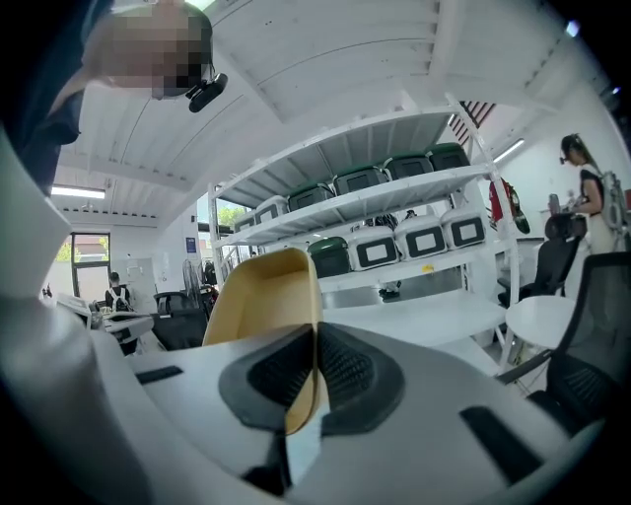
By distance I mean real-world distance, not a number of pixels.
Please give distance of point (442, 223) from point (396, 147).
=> Roughly 68.6 centimetres in a straight line.
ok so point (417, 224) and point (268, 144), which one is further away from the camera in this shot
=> Point (268, 144), it's more distant.
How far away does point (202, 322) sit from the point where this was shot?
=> Roughly 83.5 centimetres.
